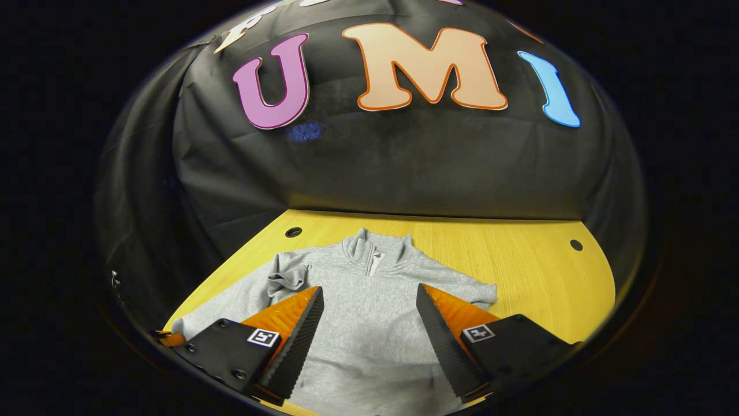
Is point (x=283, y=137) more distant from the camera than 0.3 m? Yep.
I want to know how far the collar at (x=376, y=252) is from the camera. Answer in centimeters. The range from the camera to the collar at (x=376, y=252) is 42.0 cm.
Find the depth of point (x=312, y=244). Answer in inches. The estimated depth of point (x=312, y=244) from the camera is 19.2 in.
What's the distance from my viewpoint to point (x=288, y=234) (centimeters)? The z-distance from the camera to point (x=288, y=234) is 53.9 cm.
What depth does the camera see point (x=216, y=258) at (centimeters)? From the viewpoint of this photo, point (x=216, y=258) is 66.2 cm away.
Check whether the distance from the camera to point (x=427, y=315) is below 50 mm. Nope.
